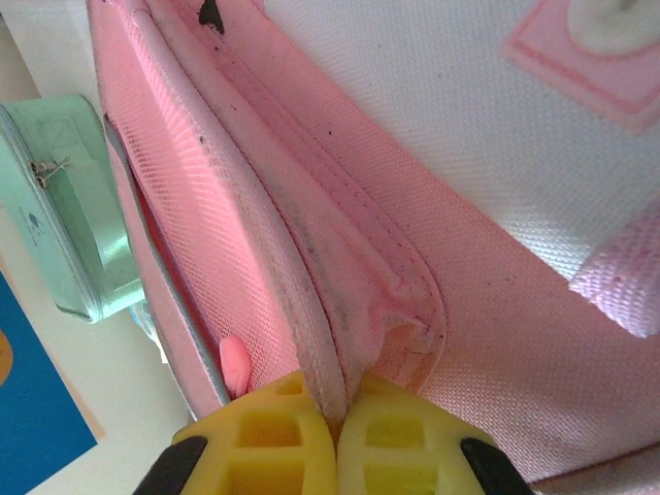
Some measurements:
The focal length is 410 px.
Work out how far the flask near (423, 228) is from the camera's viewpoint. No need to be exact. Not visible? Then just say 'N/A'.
N/A
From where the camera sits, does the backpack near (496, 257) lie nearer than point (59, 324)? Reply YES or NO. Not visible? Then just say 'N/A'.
YES.
